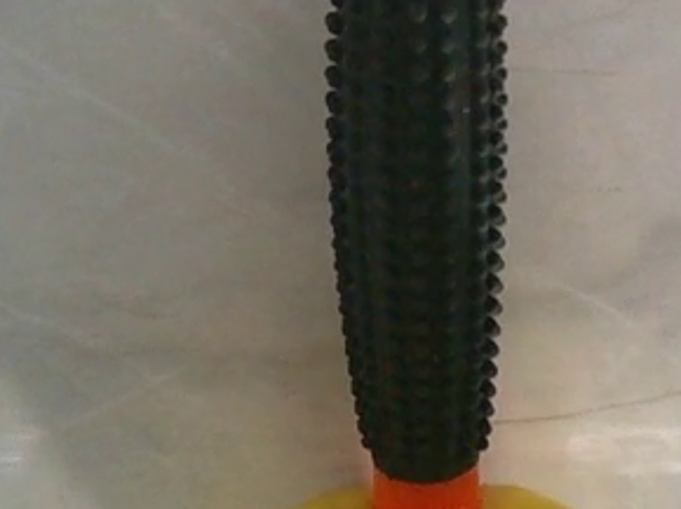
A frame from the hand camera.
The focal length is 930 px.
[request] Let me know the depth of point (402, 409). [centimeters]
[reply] 7.6
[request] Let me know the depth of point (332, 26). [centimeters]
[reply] 6.7
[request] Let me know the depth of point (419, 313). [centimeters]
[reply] 7.2
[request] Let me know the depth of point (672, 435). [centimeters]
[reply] 9.4
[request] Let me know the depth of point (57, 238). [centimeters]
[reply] 8.3
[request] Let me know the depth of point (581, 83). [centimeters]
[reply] 7.9
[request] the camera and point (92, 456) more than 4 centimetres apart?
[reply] Yes.
